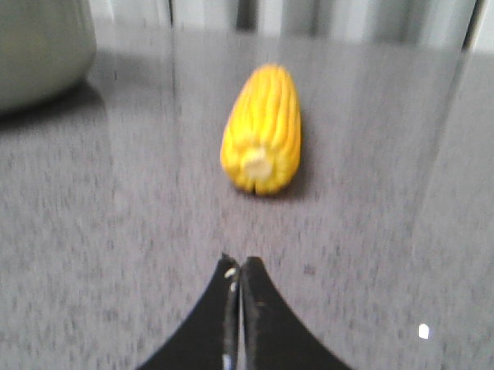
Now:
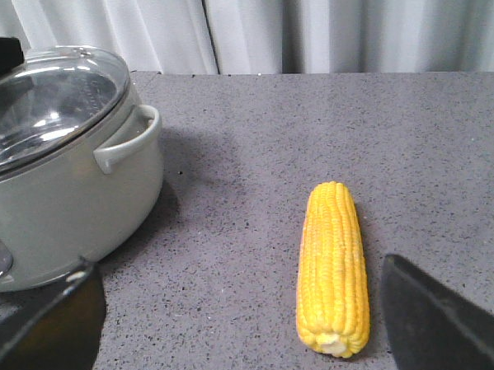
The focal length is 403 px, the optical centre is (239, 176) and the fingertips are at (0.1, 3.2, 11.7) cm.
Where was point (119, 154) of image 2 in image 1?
out of view
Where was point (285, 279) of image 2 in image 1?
[214, 146]
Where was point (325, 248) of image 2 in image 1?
[260, 93]
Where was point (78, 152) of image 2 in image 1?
out of view
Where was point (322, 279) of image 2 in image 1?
[254, 108]
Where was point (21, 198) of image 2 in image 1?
out of view
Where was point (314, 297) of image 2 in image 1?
[244, 121]
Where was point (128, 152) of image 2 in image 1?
out of view
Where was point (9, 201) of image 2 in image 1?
out of view
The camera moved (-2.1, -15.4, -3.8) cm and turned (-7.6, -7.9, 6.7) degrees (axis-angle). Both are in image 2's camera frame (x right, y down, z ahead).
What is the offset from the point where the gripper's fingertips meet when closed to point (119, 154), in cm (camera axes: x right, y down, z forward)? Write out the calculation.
Same point in image 1: out of view, so can't triangulate
Depth by eye: about 32.7 cm
Right of the camera: about -9.6 cm
Down from the camera: about -1.7 cm
From the fingertips = (right, down, depth) - fingertips = (-9.6, -1.7, 32.7) - (0.1, 3.2, 11.7) = (-9.7, -4.9, 21.0) cm
Is that point where the fingertips would close? no
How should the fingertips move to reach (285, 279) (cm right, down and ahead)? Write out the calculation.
Same point in image 1: (214, 146)
Lens distortion: small
With the camera's turn undone = (214, 146) rotated by (7.6, 7.9, -6.7) degrees = (263, 91)
Disparity in y = 91 - 279 = -188 px
Pixels from centre = 91 - 176 = -85 px
Depth = (focal length * move down - pixels from centre * move ahead) / disparity = (403 * (-15.4) - (-85) * (-3.8)) / (-188) = (-6206.2 - 323) / (-188) = -6529.2 / (-188) = 34.7 cm
Right of the camera = (x - centre x) * depth / focal length = (285 - 239) * 34.7 / 403 = 4.0 cm
Down from the camera = (y - centre y) * depth / focal length = (279 - 176) * 34.7 / 403 = 8.9 cm
From the fingertips = (right, down, depth) - fingertips = (4.0, 8.9, 34.7) - (0.1, 3.2, 11.7) = (3.9, 5.7, 23.0) cm
Is that point where the fingertips would close? no
